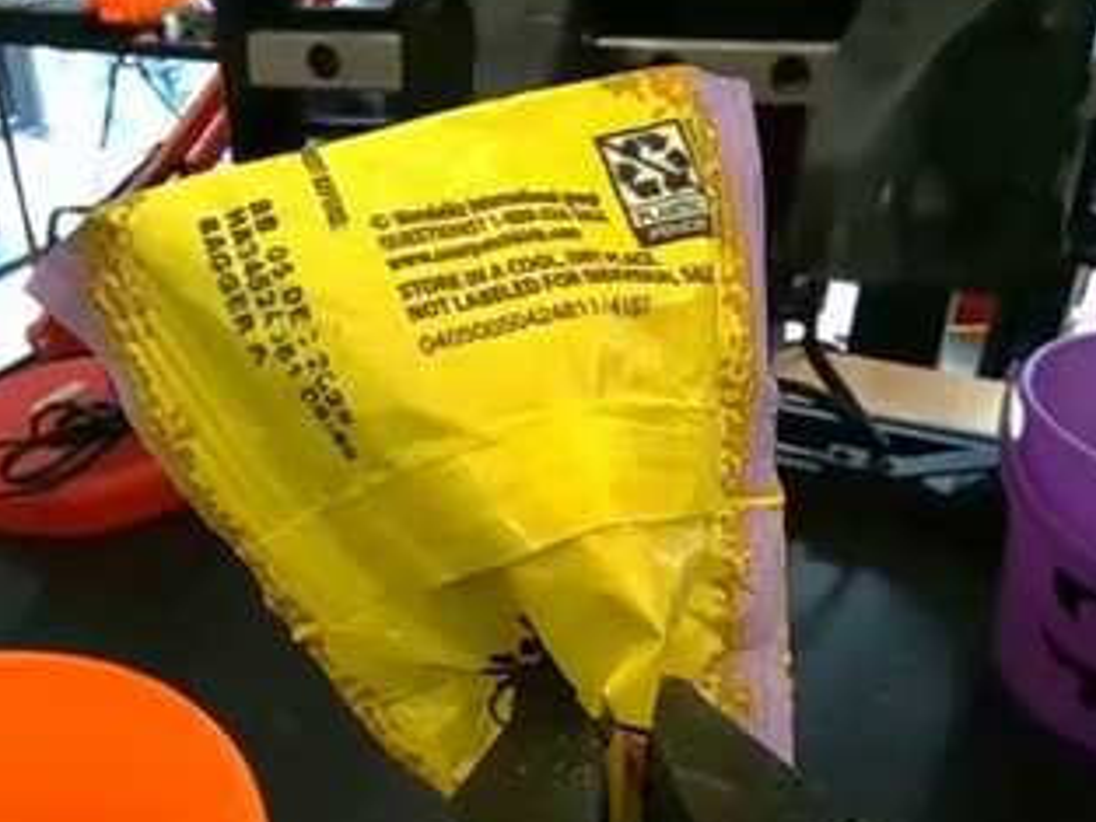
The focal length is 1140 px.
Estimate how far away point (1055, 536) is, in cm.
38.1
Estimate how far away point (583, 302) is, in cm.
10.8
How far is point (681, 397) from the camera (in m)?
0.109
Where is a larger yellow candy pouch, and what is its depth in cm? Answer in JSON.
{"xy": [421, 320], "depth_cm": 10.4}
